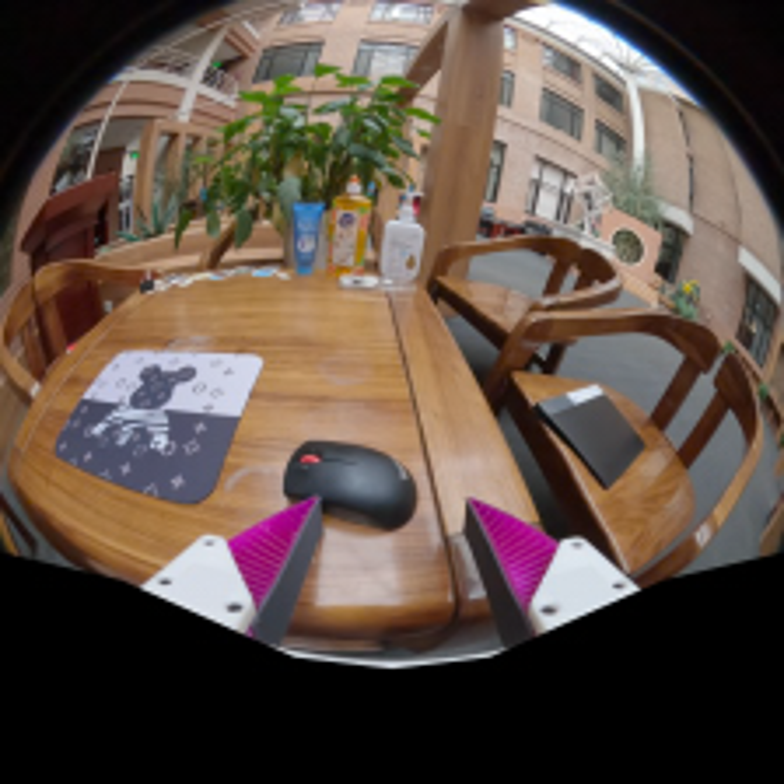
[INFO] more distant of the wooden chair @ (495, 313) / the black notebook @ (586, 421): wooden chair
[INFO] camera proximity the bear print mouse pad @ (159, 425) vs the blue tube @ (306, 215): bear print mouse pad
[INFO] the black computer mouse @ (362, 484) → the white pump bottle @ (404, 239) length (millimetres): 545
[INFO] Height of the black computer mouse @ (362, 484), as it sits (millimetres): 28
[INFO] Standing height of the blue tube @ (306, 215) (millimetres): 151
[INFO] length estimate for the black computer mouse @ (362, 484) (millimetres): 86
